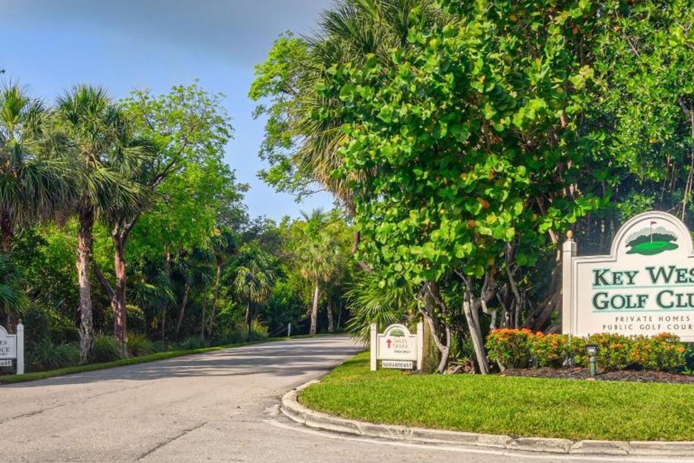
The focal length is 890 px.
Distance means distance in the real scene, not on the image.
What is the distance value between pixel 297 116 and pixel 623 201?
11148 millimetres

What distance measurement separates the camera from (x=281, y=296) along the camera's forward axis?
69.8 meters

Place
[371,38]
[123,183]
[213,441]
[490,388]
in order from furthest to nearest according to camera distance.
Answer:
[123,183]
[371,38]
[490,388]
[213,441]

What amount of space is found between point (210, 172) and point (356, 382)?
76.0 feet

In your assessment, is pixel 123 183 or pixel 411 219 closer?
pixel 411 219

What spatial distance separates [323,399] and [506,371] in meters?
4.90

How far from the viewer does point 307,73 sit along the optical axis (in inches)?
910

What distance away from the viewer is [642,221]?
16.6m

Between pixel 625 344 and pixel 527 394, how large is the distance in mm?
4042

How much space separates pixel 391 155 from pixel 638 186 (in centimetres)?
536

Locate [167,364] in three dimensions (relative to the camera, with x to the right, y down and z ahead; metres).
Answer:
(-5.18, 3.82, 25.34)

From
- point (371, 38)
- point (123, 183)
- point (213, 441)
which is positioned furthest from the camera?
point (123, 183)

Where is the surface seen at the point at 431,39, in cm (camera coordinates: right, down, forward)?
(150, -342, 1597)

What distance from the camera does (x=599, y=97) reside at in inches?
693

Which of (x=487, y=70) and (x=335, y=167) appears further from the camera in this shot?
(x=335, y=167)

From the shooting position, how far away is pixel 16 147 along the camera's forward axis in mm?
25199

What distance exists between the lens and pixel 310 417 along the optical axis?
12.0 m

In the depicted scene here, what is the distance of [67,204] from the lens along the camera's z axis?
26008 millimetres

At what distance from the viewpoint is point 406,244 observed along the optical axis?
17064 millimetres

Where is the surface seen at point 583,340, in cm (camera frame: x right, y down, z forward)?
(426, 198, 1645)

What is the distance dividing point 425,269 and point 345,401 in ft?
15.1

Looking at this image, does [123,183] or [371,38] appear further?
[123,183]

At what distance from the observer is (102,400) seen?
14738 millimetres
